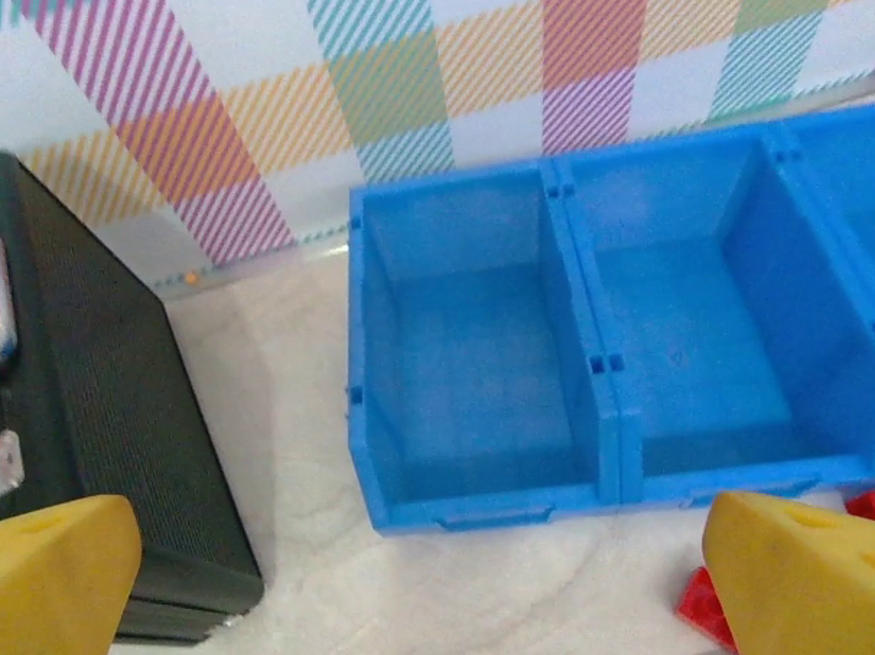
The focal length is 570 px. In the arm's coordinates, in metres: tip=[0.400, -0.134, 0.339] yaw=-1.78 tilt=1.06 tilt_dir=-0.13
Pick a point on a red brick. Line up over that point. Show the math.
Red brick: at (701, 608)
Spot straight below the gripper: (492, 648)
Error right in the image ~ 0.124 m
Error up in the image ~ 0.016 m
Image right, in the arm's axes = (cos(yaw), sin(yaw)) = (cos(-1.78), sin(-1.78)) = (-0.208, -0.978)
Image up, in the arm's axes = (-sin(yaw), cos(yaw)) = (0.978, -0.208)
Move = error right * image right + error up * image up = 0.124 * (-0.208, -0.978) + 0.016 * (0.978, -0.208) = (-0.010, -0.125) m
Goal = tip + move = (0.400, -0.134) + (-0.010, -0.125) = (0.390, -0.259) m
Length of the move = sqrt((-0.010)**2 + (-0.125)**2) = 0.125 m
Already lined up (within 0.02 m)? 0.125 >= 0.02, so no
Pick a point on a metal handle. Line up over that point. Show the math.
Metal handle: at (0, 297)
Spot straight below the gripper: (492, 648)
Error right in the image ~ -0.218 m
Error up in the image ~ 0.138 m
Image right, in the arm's axes = (cos(yaw), sin(yaw)) = (cos(-1.78), sin(-1.78)) = (-0.208, -0.978)
Image up, in the arm's axes = (-sin(yaw), cos(yaw)) = (0.978, -0.208)
Move = error right * image right + error up * image up = -0.218 * (-0.208, -0.978) + 0.138 * (0.978, -0.208) = (0.180, 0.184) m
Goal = tip + move = (0.400, -0.134) + (0.180, 0.184) = (0.580, 0.050) m
Length of the move = sqrt(0.180**2 + 0.184**2) = 0.257 m
Already lined up (within 0.02 m)? 0.257 >= 0.02, so no
